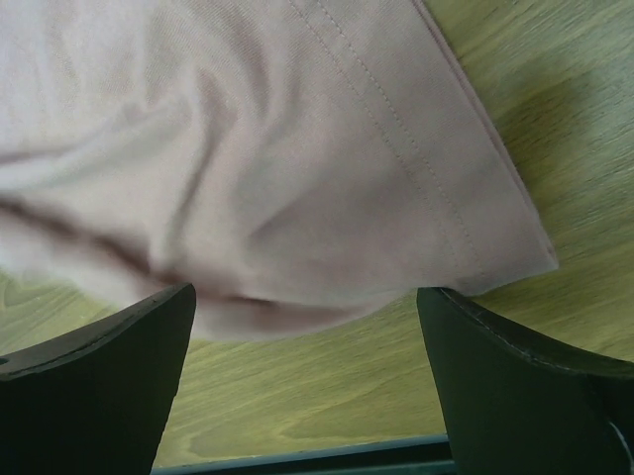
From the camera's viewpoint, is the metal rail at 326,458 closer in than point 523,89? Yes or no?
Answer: No
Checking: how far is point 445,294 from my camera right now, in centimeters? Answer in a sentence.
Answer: From the viewpoint of this photo, point 445,294 is 12cm away.
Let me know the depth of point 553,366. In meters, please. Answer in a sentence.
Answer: In camera coordinates, point 553,366 has a depth of 0.07m.
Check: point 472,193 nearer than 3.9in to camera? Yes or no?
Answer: No
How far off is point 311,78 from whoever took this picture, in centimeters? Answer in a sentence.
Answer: In this image, the depth of point 311,78 is roughly 13cm.
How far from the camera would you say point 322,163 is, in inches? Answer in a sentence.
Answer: The range from the camera to point 322,163 is 5in.
